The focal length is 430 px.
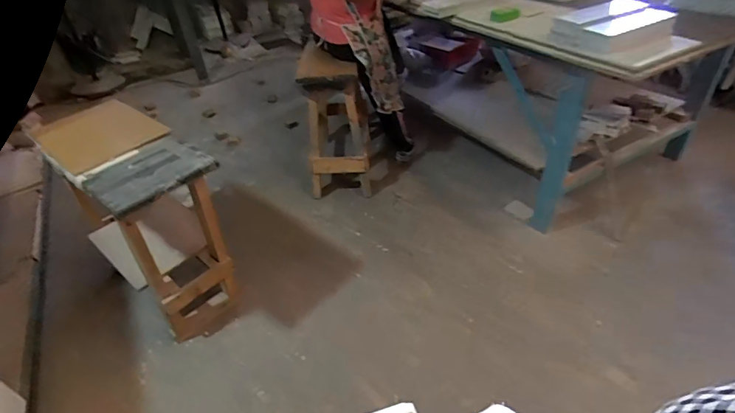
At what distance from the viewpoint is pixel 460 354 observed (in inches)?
57.88

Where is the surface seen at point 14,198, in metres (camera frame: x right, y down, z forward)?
(-1.777, -0.039, 2.149)

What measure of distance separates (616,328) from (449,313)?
1.854 feet

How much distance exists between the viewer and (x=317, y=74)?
1.831m

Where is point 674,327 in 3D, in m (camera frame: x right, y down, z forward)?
(1.065, 0.422, 1.484)

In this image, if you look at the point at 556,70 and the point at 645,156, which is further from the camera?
the point at 645,156

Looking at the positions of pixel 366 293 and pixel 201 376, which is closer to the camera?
pixel 201 376

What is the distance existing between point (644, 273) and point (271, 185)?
1706 millimetres

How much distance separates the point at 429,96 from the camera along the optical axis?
2790mm

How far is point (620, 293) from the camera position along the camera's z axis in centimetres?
159.6

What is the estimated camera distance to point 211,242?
1.495 metres

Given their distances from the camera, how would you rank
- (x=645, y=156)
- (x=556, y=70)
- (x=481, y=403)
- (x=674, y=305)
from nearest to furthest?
(x=481, y=403) < (x=674, y=305) < (x=556, y=70) < (x=645, y=156)

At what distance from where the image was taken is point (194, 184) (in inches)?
55.19

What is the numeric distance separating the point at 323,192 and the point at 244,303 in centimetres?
81.3

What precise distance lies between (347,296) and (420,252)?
1.234 feet

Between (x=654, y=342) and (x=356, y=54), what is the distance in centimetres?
155.7

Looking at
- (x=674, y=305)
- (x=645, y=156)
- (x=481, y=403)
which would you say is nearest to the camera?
(x=481, y=403)

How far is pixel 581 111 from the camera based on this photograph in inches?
81.04

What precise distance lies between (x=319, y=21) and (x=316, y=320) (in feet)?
4.308

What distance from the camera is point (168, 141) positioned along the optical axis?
52.99 inches

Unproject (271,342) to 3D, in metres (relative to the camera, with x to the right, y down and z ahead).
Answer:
(-0.342, 0.487, 1.528)

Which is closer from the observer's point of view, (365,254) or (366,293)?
(366,293)

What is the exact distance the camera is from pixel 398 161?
237.1cm
